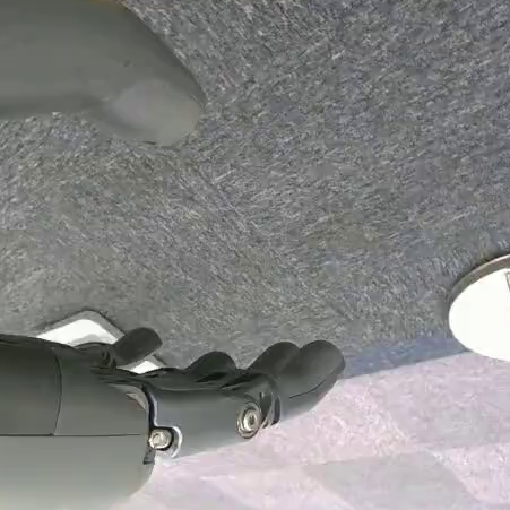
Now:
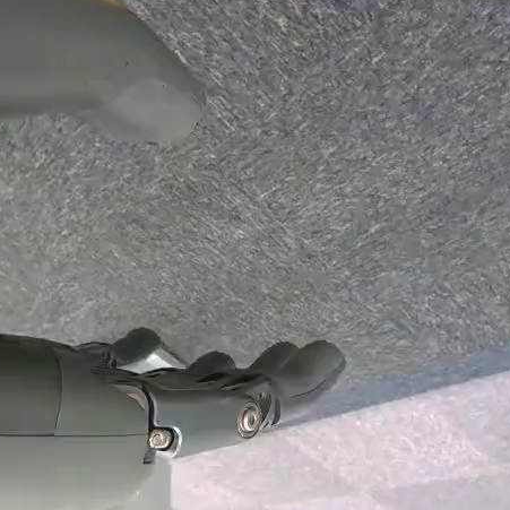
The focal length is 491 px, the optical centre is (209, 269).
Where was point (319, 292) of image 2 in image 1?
[266, 276]
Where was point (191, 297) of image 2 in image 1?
[141, 273]
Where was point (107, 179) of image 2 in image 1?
[63, 149]
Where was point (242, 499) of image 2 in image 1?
[179, 470]
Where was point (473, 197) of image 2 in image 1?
[415, 196]
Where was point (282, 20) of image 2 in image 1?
[248, 8]
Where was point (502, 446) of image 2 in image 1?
[423, 427]
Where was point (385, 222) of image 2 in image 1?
[332, 213]
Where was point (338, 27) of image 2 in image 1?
[302, 21]
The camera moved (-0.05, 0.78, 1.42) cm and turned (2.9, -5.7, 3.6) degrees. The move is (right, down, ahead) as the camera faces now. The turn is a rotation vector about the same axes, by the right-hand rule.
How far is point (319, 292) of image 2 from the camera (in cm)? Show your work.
Match in image 1: (266, 276)
Lens distortion: small
Corrected for the turn = (266, 276) rotated by (-2.9, 5.7, -3.6) degrees = (318, 296)
Shift in y = 296 - 292 = 4 px, too small to triangulate
Depth: about 91.9 cm
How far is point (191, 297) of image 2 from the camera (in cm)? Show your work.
Match in image 1: (141, 273)
Lens distortion: small
Corrected for the turn = (141, 273) rotated by (-2.9, 5.7, -3.6) degrees = (191, 300)
Shift in y = 300 - 297 = 3 px, too small to triangulate
Depth: about 100.8 cm
